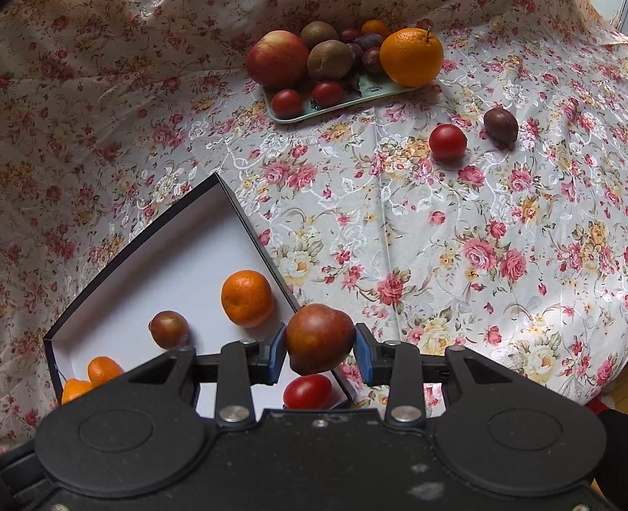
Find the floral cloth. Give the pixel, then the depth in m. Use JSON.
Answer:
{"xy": [432, 236], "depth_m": 0.224}

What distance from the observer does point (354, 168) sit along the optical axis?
0.258 metres

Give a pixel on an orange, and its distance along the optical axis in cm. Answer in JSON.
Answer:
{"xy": [411, 52], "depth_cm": 21.6}

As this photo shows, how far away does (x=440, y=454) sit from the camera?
0.043 metres

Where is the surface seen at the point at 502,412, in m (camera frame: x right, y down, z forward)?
(0.041, 0.035, 0.050)

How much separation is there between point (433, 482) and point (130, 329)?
0.307m

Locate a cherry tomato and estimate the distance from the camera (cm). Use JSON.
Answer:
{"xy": [308, 391], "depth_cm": 18.2}

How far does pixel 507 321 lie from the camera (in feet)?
0.626

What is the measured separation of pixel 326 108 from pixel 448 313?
0.231 m

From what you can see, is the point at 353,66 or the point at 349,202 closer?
the point at 349,202

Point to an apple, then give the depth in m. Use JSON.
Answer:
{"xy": [278, 58], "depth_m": 0.254}

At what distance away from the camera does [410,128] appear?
260mm

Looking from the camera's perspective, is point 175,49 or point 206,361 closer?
point 206,361

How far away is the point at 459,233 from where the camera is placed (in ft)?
0.720

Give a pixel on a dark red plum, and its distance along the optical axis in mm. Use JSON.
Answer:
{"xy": [319, 337], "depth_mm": 116}

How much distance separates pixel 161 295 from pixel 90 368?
4.50 inches

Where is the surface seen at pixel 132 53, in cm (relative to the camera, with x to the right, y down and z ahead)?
(-25.1, -26.9, 25.2)

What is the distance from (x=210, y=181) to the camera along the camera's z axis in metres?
0.236

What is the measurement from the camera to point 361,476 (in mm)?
40

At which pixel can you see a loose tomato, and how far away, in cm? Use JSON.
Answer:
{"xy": [448, 142], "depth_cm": 22.4}

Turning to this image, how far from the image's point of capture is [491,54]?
0.280m

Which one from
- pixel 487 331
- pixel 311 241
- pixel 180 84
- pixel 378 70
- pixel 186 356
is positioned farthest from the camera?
pixel 180 84

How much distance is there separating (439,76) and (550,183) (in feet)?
0.579
